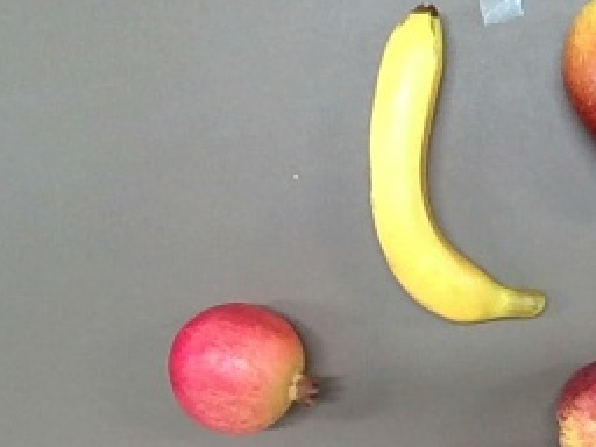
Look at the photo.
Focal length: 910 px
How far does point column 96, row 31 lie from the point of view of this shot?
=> approximately 59.3 centimetres
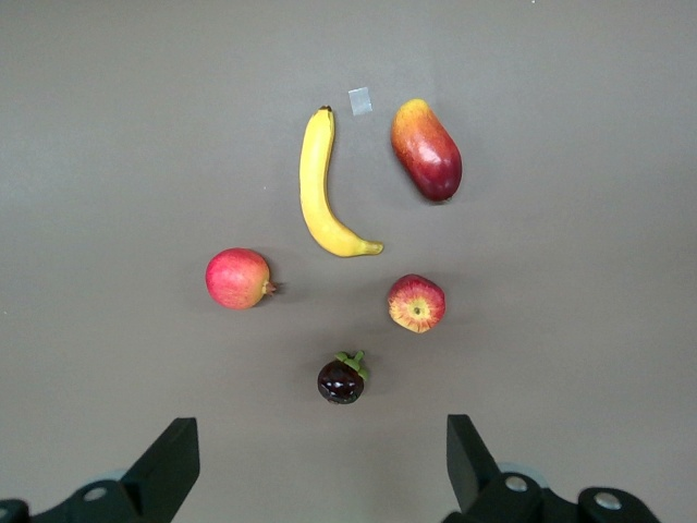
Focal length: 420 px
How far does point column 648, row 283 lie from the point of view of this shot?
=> approximately 54.4 centimetres
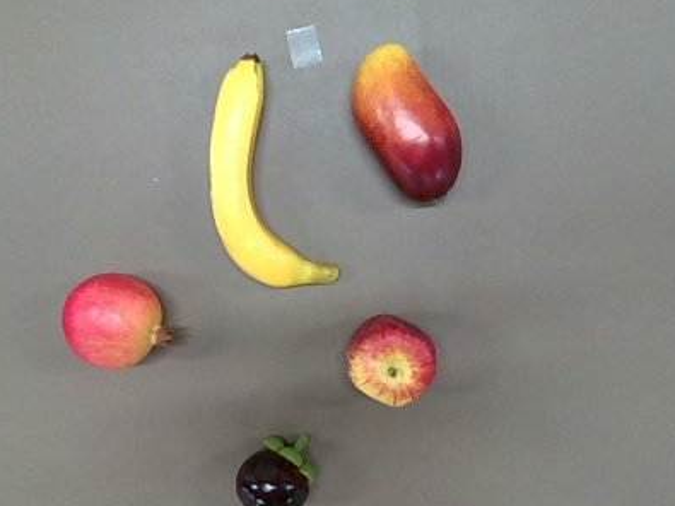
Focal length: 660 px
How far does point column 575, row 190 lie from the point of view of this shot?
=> approximately 55.4 centimetres
